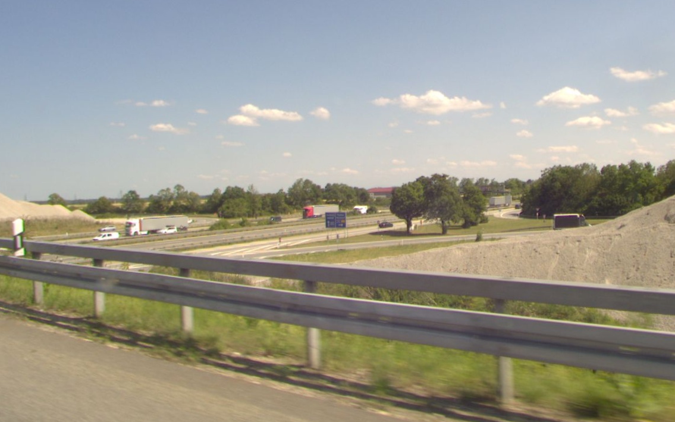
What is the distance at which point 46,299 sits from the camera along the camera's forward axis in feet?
32.5

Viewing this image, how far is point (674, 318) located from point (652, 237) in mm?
7239

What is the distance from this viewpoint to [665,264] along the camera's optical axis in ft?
103

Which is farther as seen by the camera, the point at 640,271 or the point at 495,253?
the point at 495,253

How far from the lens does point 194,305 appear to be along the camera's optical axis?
6.51m

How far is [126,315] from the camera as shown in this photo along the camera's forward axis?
27.6 ft

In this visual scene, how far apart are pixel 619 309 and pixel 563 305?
2905mm

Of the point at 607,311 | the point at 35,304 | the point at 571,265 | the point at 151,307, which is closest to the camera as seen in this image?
the point at 151,307

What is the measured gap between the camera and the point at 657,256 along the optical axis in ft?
106

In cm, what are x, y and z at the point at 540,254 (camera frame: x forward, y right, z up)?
(3786, 1364, -280)

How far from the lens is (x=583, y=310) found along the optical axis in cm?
3051

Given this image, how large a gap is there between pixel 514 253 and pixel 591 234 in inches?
396

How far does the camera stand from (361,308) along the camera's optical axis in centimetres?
3646

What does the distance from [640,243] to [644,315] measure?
6526mm

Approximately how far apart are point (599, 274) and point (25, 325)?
3262 cm

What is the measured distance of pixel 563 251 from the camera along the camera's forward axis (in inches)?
1458

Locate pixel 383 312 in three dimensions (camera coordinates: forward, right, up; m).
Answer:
(35.77, 2.92, -5.94)

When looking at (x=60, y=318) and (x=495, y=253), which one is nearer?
(x=60, y=318)

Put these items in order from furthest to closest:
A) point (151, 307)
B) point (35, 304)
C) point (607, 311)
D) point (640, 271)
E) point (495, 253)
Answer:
point (495, 253) → point (640, 271) → point (607, 311) → point (35, 304) → point (151, 307)

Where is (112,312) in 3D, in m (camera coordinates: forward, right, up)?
(8.55, -3.09, -1.35)

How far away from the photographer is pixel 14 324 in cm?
819

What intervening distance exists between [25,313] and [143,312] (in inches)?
79.4

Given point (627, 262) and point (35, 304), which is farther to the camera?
point (627, 262)
